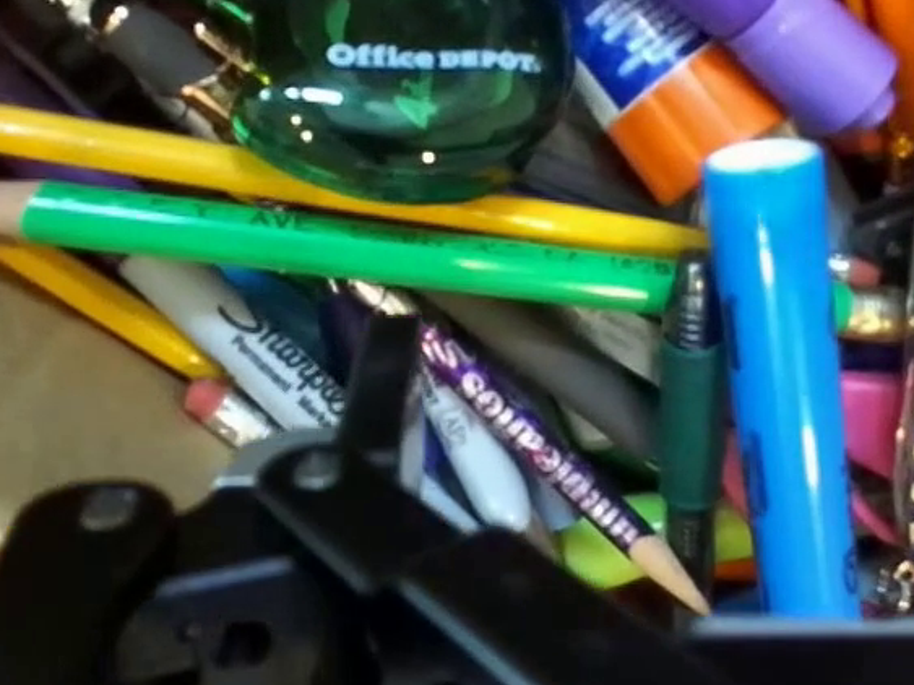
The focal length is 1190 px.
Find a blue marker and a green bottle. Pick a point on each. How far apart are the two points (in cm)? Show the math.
Blue marker: at (763, 176), depth ≈ 17.2 cm
Green bottle: at (374, 59), depth ≈ 16.8 cm
Difference across the image ≈ 5.8 cm
Depth difference = 17.2 - 16.8 = 0.4 cm
Total distance = √(difference across the image² + depth difference²) = √(5.8² + 0.4²) = 5.8 cm
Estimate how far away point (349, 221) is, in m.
0.18
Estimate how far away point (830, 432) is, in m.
0.18
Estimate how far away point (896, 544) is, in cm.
21.9
